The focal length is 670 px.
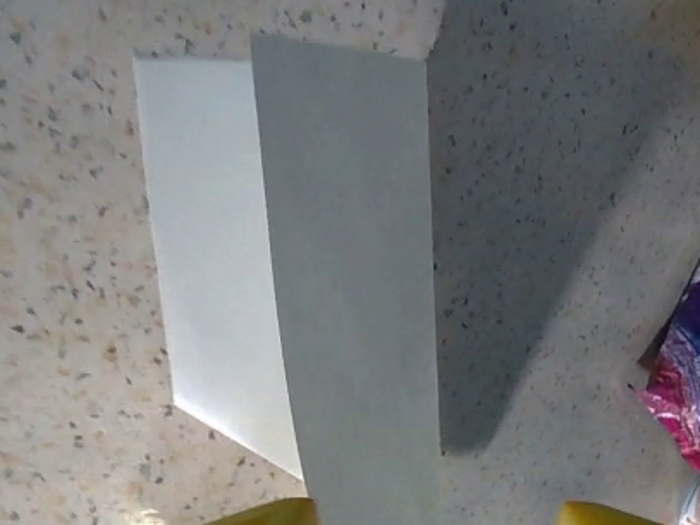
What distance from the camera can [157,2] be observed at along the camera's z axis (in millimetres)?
173

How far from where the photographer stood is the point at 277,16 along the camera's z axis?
19.1 centimetres

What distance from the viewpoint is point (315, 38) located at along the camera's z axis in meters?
0.200

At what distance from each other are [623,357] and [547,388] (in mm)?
65

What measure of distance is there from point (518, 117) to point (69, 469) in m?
0.193

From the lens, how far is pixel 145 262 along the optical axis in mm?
184

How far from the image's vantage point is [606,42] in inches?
10.98

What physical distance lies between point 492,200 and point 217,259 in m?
0.115

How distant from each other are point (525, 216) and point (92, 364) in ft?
0.564

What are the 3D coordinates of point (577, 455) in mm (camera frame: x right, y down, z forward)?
(119, 101, 336)

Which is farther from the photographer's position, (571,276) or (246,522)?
(571,276)

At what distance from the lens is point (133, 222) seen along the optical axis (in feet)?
0.591

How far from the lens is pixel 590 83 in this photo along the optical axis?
27.8 centimetres

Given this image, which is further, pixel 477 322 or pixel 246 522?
pixel 477 322

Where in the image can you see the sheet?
[350,291]

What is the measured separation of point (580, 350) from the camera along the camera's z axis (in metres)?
0.318

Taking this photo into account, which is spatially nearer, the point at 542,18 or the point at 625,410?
the point at 542,18

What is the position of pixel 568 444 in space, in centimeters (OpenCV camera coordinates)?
(11.2, 9.3, 33.0)
